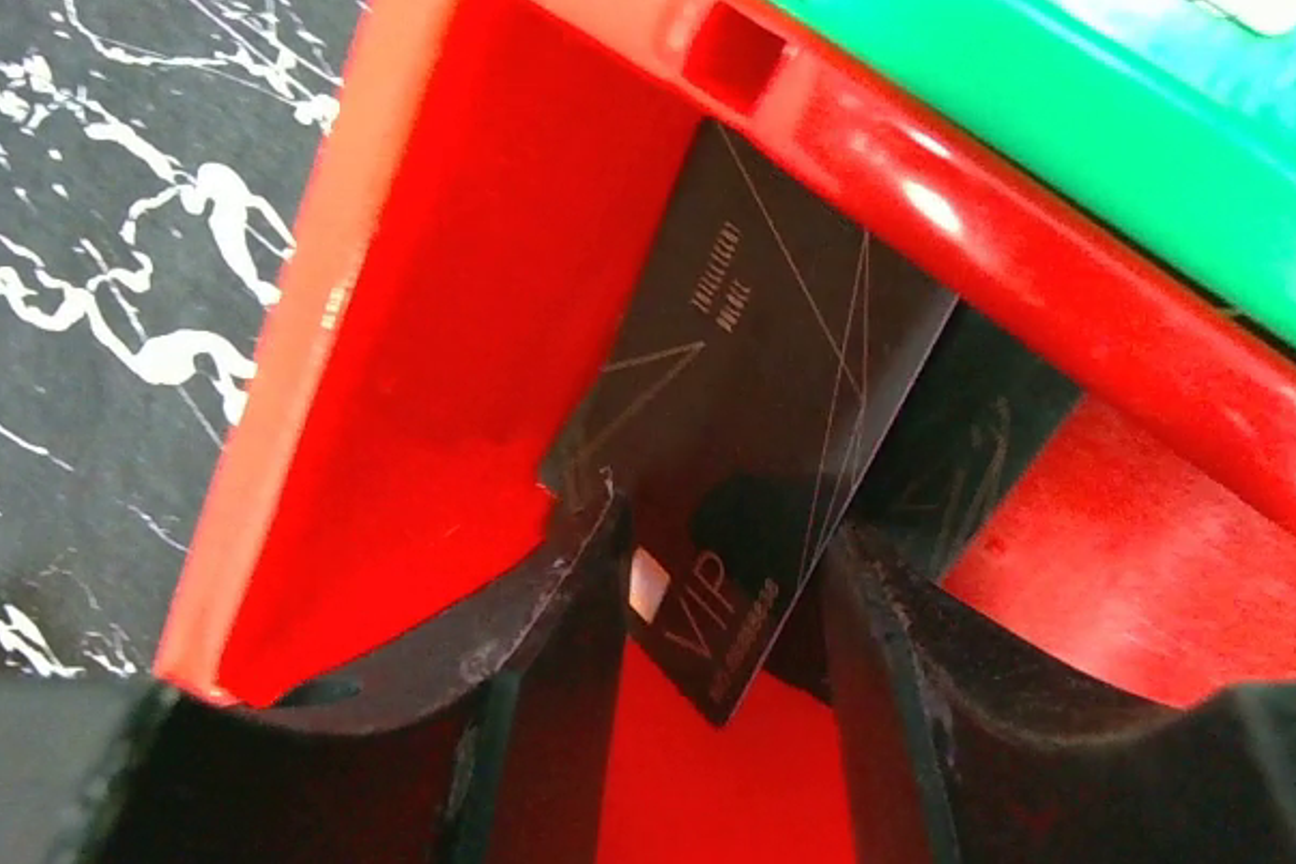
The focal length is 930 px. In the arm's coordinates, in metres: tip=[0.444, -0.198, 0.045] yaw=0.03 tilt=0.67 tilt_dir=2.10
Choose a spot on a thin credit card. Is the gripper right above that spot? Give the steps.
Thin credit card: pixel (781, 327)
Going straight down, the gripper lands at: (731, 512)
Gap right in the picture ≈ 0.008 m
Gap up in the picture ≈ 0.032 m
Picture right, in the arm's axes = (cos(yaw), sin(yaw)) = (cos(0.03), sin(0.03)) = (1.000, 0.030)
Picture up, in the arm's axes = (-sin(yaw), cos(yaw)) = (-0.030, 1.000)
Move = gap right × picture right + gap up × picture up = 0.008 × (1.000, 0.030) + 0.032 × (-0.030, 1.000) = (0.007, 0.032) m
New position = tip + move = (0.444, -0.198) + (0.007, 0.032) = (0.451, -0.166) m
Length of the move = √(0.007² + 0.032²) = 0.033 m
Lined up (within 0.02 m)? 0.033 ≥ 0.02, so no
